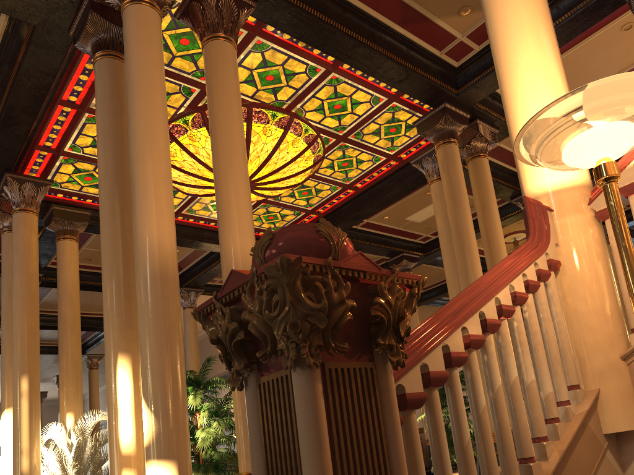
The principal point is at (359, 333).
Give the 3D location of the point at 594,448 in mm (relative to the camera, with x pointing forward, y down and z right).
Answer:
(2399, 512, 1053)

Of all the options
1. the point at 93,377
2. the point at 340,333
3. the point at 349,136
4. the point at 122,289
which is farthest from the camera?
the point at 93,377

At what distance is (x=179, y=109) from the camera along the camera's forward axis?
7894 mm

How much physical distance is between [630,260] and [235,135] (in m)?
4.55

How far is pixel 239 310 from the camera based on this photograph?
4.63 ft

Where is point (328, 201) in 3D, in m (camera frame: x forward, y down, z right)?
(11.41, -2.79, -0.69)

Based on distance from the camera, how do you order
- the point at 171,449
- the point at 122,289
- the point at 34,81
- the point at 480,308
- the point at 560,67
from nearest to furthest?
the point at 480,308
the point at 560,67
the point at 171,449
the point at 122,289
the point at 34,81

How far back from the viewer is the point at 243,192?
530cm

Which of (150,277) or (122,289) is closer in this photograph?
(150,277)

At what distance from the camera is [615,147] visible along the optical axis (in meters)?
1.89

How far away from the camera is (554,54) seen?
290cm

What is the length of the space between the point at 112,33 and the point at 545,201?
5230 mm

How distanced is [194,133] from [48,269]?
22.6 feet

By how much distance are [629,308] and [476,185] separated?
6.72m

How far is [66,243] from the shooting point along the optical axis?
954 cm

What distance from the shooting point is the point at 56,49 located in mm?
6138

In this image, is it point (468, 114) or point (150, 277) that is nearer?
point (150, 277)

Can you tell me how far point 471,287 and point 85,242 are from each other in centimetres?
1169

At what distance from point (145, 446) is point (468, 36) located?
660cm

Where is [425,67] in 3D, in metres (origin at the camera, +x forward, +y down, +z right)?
(7.58, -3.74, 0.87)

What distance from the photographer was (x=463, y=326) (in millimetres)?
1964

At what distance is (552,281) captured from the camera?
8.52 feet

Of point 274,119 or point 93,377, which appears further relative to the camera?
point 93,377
